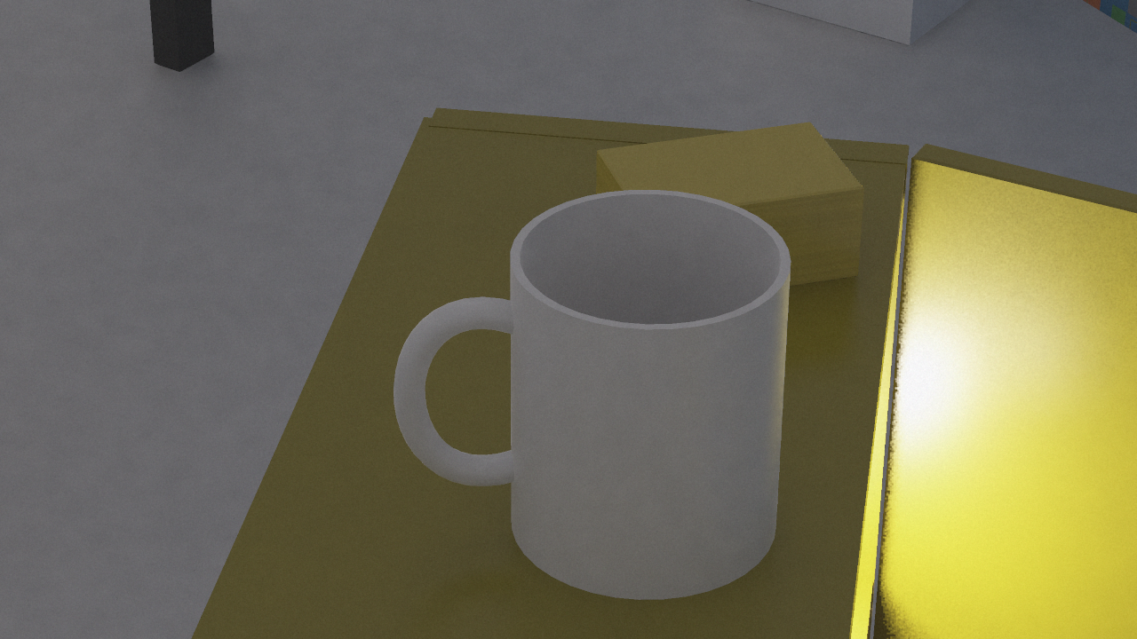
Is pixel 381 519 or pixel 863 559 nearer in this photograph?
pixel 381 519

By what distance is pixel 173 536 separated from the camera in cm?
313.8

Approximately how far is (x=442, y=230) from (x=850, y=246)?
6.15 inches

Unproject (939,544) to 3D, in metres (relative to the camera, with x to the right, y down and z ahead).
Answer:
(0.160, 0.097, 1.209)

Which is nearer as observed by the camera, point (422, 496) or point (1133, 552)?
point (422, 496)

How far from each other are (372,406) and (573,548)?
12.4cm

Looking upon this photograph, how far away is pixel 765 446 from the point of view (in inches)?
34.10

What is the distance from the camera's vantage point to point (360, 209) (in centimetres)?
378.7

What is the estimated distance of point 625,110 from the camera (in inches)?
159.20

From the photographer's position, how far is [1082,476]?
1157 mm

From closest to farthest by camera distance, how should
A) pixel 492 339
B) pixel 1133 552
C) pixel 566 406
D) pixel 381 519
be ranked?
pixel 566 406
pixel 381 519
pixel 492 339
pixel 1133 552

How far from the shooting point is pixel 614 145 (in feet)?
3.714

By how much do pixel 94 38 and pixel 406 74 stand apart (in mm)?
489

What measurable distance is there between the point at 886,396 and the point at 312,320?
7.891ft

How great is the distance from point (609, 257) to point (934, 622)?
15.39 inches

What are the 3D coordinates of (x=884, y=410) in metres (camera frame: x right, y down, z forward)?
(0.133, 0.038, 1.180)

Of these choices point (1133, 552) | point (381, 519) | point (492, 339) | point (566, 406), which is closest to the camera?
point (566, 406)

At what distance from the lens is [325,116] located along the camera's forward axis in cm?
402.0

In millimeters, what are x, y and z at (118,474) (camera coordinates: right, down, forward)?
(-519, 179, 3242)

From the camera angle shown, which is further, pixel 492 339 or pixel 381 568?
pixel 492 339

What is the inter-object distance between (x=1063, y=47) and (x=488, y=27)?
0.869 metres

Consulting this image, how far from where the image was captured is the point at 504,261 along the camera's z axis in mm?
1051

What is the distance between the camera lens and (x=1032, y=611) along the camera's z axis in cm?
120.2
